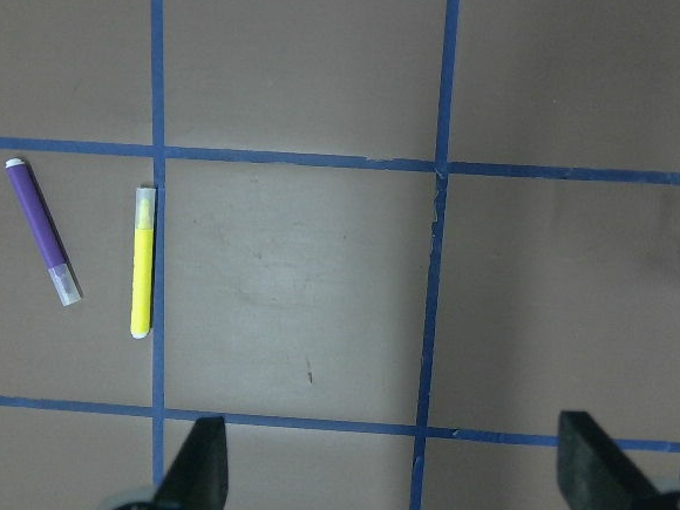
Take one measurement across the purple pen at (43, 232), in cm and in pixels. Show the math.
True span ≈ 13.3 cm
Endpoints: (12, 158), (72, 301)
Apparent span = √((72 − 12)² + (301 − 158)²) = 155 px
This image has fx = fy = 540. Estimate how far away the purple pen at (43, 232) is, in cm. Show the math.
Depth = focal length × true span ÷ apparent span = 540 × 13.3 ÷ 155 = 46.3 cm
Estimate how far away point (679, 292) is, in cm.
46.4
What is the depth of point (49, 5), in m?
0.45
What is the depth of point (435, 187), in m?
0.46
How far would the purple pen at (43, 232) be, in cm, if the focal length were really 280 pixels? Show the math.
Depth = focal length × true span ÷ apparent span = 280 × 13.3 ÷ 155 = 24.0 cm
